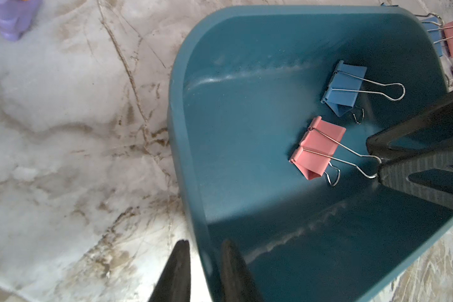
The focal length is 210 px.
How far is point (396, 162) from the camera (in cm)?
14.0
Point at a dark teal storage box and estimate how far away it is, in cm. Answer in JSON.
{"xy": [326, 242], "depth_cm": 16.2}
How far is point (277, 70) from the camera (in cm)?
19.2
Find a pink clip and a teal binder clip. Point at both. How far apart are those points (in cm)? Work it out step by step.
Pink clip: pixel (312, 163), depth ≈ 18.4 cm
Teal binder clip: pixel (347, 79), depth ≈ 21.1 cm
Difference across the image ≈ 8.9 cm
Depth difference = 21.1 − 18.4 = 2.7 cm
Straight-line distance = √(difference across the image² + depth difference²) = √(8.9² + 2.7²) = 9.3 cm
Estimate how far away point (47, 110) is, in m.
0.13
